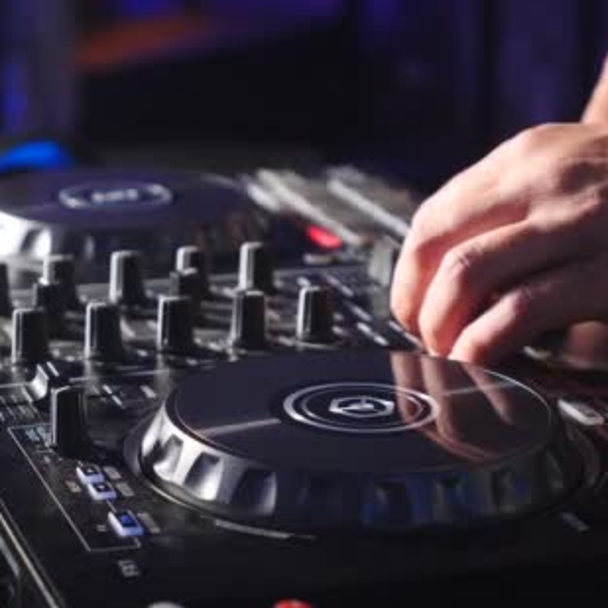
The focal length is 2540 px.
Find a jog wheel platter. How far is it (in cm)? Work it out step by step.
Position in the image: (355, 445)
Edges: (130, 437), (583, 449)
Size in the image = sqrt((583 - 130)^2 + (449 - 437)^2) = 453 px
Actual size: about 15.3 cm
Depth = focal length * actual size / size in the image = 2540 * 15.3 / 453 = 85.8 cm
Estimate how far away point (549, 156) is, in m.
1.01
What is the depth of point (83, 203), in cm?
120.0
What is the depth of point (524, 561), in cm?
81.1
